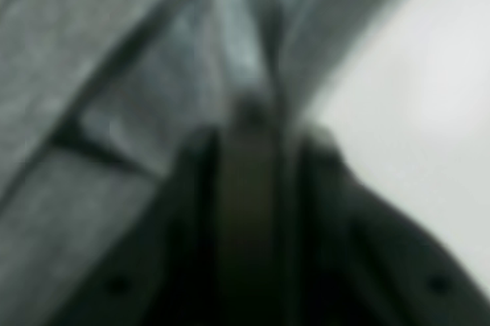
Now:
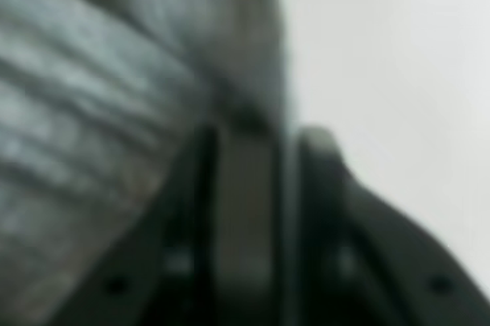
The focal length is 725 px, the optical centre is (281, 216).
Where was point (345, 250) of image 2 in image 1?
on the gripper
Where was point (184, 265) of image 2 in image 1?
on the gripper
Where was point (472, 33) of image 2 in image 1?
out of view
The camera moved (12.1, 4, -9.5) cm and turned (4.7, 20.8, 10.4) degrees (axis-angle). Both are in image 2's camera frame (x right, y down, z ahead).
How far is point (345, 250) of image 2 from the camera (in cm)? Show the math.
Same point in image 1: it moves with the camera, so can't triangulate
Depth by eye ≈ 9.4 cm
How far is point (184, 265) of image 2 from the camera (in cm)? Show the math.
Same point in image 1: it moves with the camera, so can't triangulate
Depth by eye ≈ 9.3 cm
